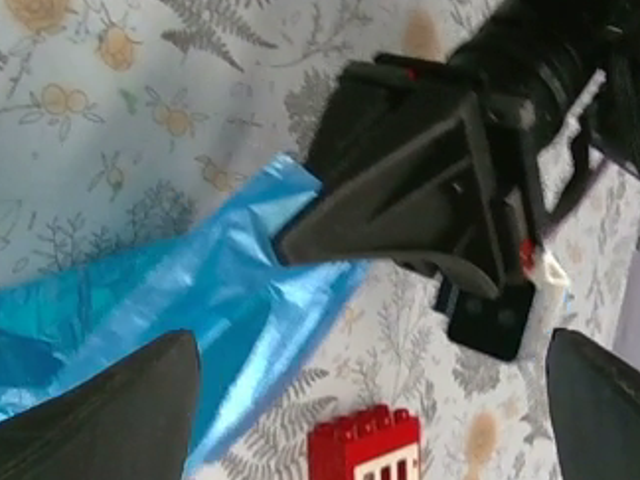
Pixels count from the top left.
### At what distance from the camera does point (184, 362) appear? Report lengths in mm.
around 142 millimetres

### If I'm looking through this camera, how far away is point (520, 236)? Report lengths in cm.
around 30.9 centimetres

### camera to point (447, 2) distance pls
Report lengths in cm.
around 52.7 centimetres

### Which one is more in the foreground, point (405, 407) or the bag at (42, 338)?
the bag at (42, 338)

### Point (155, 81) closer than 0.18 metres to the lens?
nope

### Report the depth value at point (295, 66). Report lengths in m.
around 0.432 metres

